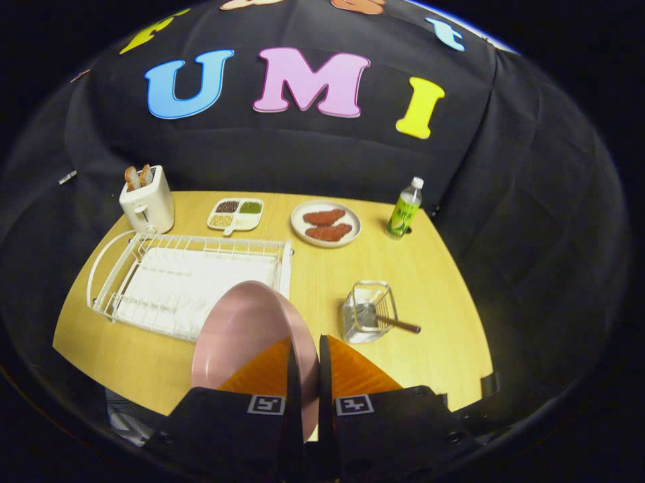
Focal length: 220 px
Operator: Please verify whether the lens is less than 220 millimetres from the dish rack at 174,281. (Y/N)
Robot: N
Operator: Which sits closer to the camera, the table at 449,281 or point 408,344, in this frame?
Robot: Should be point 408,344.
Operator: Tell me how far into the scene point 263,251 sits, measured from the camera.
Robot: Its depth is about 498 millimetres.
Operator: Estimate the distance between the camera and point 205,102.
Robot: It's roughly 496 millimetres from the lens.
Operator: Assess if point 157,210 is at a larger distance from the camera than point 247,119. (Y/N)
Robot: N
Operator: How far is the dish rack at 174,281 located from the table at 449,281?
Robot: They're about 688 millimetres apart.
